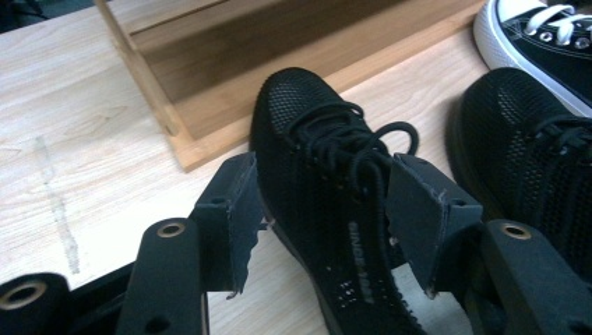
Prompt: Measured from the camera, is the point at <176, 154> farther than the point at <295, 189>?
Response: Yes

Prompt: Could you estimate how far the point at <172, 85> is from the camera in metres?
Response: 0.317 m

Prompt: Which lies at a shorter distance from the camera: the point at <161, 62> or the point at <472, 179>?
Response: The point at <472, 179>

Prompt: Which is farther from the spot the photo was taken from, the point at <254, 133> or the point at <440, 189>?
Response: The point at <254, 133>

